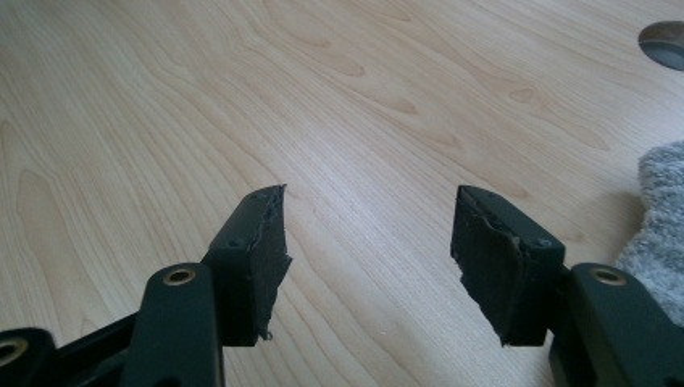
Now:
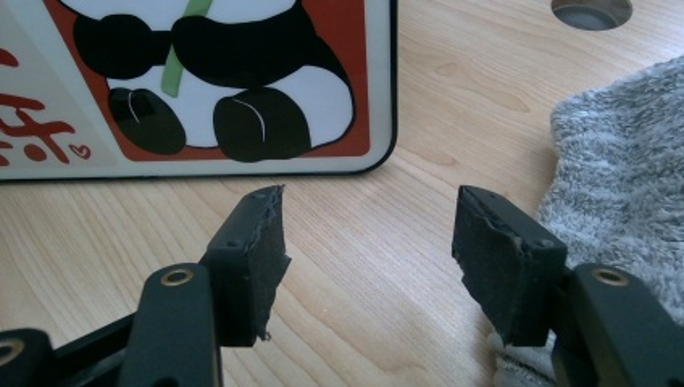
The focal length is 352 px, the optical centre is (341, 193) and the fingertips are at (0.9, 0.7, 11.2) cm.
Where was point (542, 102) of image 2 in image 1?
[625, 142]
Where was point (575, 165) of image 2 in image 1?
[671, 218]
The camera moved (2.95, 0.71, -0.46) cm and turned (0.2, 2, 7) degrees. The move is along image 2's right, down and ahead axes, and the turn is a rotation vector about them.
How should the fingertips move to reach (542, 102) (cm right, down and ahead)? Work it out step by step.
Match in image 1: (625, 142)
Lens distortion: small
With the camera's turn undone = (625, 142) rotated by (-0.2, -2, -7) degrees = (597, 112)
Shift in x = 597 - 542 = 55 px
Pixels from centre = 597 - 341 = 256 px
Depth = (focal length * move right - pixels from centre * move ahead) / shift = (352 * 2.95 - 256 * (-0.46)) / 55 = (1038.4 - (-117.76)) / 55 = 1156.16 / 55 = 21.0 cm
Right of the camera: about 12.1 cm
Down from the camera: about -5.5 cm
Offset = (right, down, depth) - fingertips = (12.1, -5.5, 21.0) - (0.9, 0.7, 11.2) = (11.2, -6.2, 9.8) cm
If I closed now, would that point be between the fingertips? no
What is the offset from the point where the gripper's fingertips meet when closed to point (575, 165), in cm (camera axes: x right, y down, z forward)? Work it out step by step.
Match in image 1: (671, 218)
Lens distortion: small
With the camera's turn undone = (671, 218) rotated by (-0.2, -2, -7) degrees = (649, 180)
Shift in x = 649 - 575 = 74 px
Pixels from centre = 649 - 341 = 308 px
Depth = (focal length * move right - pixels from centre * move ahead) / shift = (352 * 2.95 - 308 * (-0.46)) / 74 = (1038.4 - (-141.68)) / 74 = 1180.08 / 74 = 15.9 cm
Right of the camera = (x - centre x) * depth / focal length = (575 - 341) * 15.9 / 352 = 10.6 cm
Down from the camera = (y - centre y) * depth / focal length = (165 - 193) * 15.9 / 352 = -1.3 cm
Offset = (right, down, depth) - fingertips = (10.6, -1.3, 15.9) - (0.9, 0.7, 11.2) = (9.7, -2.0, 4.7) cm
If I closed now, would that point be between the fingertips? no
